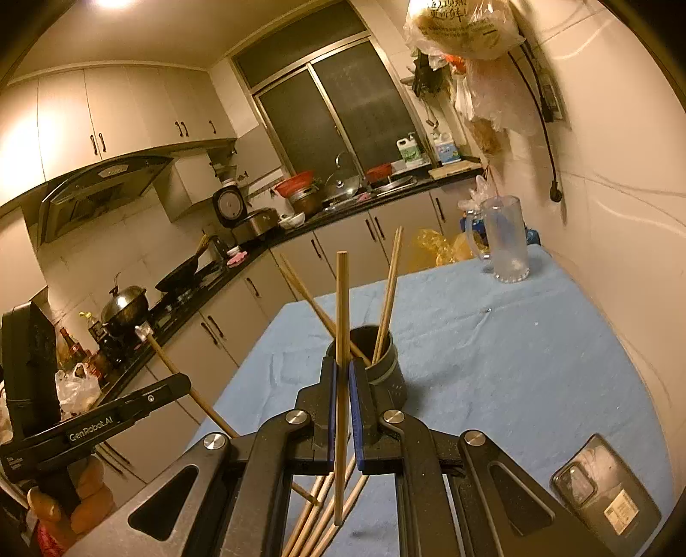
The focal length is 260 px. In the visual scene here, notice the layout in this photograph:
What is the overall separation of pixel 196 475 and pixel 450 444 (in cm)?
7.2

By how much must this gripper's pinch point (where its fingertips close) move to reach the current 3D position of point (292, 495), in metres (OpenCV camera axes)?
(-0.056, 0.203, 0.116)

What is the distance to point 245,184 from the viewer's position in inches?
80.62

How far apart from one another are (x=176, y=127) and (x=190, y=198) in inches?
21.26

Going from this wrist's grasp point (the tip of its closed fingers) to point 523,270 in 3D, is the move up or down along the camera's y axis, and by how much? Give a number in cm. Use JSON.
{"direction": "up", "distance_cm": 8.5}

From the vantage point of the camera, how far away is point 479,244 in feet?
2.64

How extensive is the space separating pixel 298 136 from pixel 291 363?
1975 mm

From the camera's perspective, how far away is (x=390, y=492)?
0.701 ft

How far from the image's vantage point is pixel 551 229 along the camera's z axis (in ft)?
1.91

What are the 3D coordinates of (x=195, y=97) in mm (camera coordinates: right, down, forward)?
(-1121, -1558, 1389)

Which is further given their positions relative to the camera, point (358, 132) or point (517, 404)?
point (358, 132)

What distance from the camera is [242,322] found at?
1.36 meters

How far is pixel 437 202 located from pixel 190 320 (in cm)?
138.6

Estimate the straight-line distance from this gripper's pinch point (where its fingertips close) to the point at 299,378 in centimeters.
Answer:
34.5

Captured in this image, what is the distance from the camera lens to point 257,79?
63.07 inches

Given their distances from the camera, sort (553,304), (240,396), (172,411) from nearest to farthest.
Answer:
(553,304) < (240,396) < (172,411)

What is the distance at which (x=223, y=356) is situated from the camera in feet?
3.87

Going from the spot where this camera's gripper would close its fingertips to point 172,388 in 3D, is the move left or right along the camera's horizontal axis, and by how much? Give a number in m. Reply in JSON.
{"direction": "left", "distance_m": 0.127}

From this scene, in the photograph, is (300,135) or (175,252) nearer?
(175,252)

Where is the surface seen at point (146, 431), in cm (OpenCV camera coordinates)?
(-73.6, 51.9, 70.6)

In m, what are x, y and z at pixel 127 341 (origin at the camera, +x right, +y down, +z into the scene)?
(-0.993, 0.216, 0.931)

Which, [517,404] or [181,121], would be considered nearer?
[517,404]

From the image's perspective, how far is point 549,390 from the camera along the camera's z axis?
0.22 m

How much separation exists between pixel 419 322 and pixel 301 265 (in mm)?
1365

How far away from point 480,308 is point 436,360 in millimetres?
133

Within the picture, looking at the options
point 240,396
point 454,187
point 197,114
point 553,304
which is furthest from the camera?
point 197,114

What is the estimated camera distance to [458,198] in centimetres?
125.4
